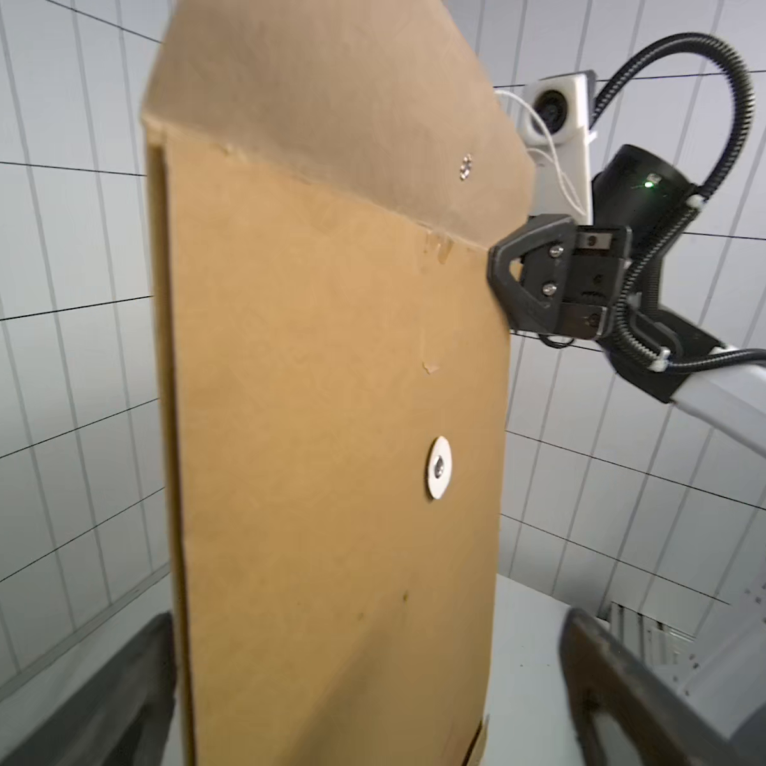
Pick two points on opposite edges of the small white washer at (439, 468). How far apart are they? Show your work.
Actual span ~ 2.8 cm
Opposite edges: (439, 436), (439, 498)
Span in pixels = 498 - 436 = 62 px
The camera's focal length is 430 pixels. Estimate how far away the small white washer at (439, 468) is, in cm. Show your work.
Distance = focal length * actual span / span in pixels = 430 * 2.8 / 62 = 19.4 cm
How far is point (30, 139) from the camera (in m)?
0.48
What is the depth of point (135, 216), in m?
0.60
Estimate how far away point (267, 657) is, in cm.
10.3
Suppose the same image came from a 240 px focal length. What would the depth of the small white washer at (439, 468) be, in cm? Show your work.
Distance = focal length * actual span / span in pixels = 240 * 2.8 / 62 = 10.8 cm
